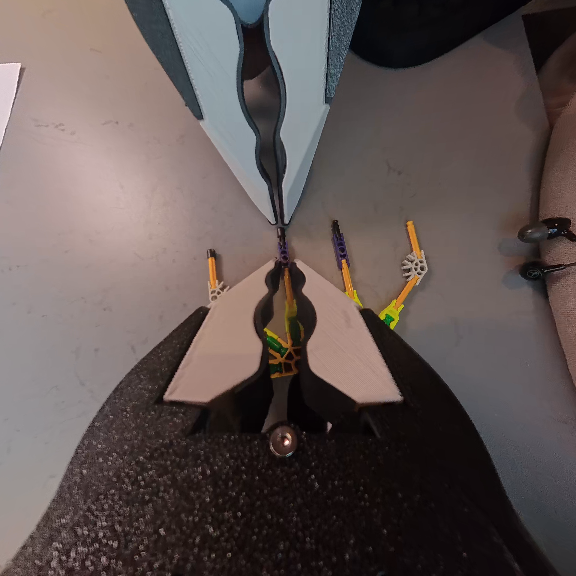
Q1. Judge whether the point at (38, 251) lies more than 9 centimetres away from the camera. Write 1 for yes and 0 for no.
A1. 1

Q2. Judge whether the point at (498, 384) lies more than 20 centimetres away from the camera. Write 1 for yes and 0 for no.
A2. 0

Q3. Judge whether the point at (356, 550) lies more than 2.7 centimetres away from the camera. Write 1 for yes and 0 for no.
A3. 1

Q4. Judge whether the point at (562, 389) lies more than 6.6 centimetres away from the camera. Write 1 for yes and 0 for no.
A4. 1

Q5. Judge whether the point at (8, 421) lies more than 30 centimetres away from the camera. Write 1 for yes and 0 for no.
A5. 0

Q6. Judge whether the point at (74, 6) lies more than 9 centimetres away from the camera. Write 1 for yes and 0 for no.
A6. 1

